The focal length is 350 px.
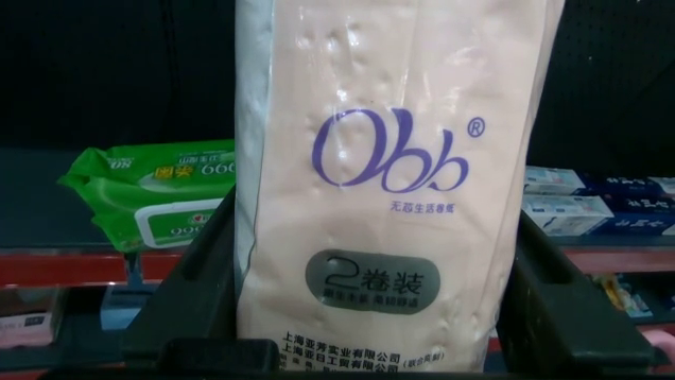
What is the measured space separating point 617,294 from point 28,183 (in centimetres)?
128.1

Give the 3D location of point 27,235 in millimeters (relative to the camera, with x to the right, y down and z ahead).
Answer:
(-325, 47, 359)

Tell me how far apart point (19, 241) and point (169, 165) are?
189mm

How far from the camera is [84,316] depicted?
0.675 meters

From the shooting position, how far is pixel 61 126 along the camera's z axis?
46.3 centimetres

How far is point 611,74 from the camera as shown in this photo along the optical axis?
2.148 feet

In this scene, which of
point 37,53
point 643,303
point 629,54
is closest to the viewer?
point 37,53

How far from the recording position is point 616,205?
0.520 meters

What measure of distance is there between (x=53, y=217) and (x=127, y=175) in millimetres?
152

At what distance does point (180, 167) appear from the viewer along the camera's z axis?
0.324m

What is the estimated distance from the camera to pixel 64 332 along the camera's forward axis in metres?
0.656

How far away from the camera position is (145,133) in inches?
19.27

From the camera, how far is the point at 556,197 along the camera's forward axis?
0.495m

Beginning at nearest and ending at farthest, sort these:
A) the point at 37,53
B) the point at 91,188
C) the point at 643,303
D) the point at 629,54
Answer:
the point at 91,188
the point at 37,53
the point at 629,54
the point at 643,303

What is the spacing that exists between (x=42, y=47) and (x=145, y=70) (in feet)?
0.404

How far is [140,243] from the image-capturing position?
345mm

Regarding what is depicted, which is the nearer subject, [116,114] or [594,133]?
[116,114]

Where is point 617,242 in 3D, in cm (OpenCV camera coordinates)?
(42.3, 8.0, 52.6)

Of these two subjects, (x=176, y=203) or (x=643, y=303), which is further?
(x=643, y=303)

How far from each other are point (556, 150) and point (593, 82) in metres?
0.151

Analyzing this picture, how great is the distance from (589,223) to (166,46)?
65.3cm

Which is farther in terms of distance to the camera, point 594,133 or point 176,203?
point 594,133

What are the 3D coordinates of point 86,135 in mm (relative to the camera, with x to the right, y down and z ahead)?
(-338, -74, 463)
